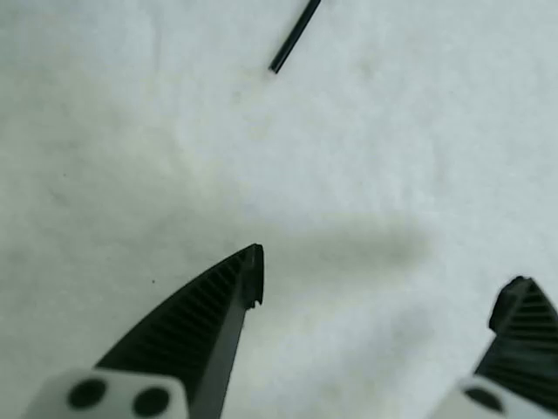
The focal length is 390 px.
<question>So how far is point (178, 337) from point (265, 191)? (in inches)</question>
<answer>Just about 2.8 inches.</answer>
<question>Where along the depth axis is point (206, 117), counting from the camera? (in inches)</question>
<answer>5.8 inches.</answer>
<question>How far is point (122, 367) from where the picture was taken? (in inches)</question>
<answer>That's 3.1 inches.</answer>
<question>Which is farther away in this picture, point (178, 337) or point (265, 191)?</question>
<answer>Farther: point (265, 191)</answer>
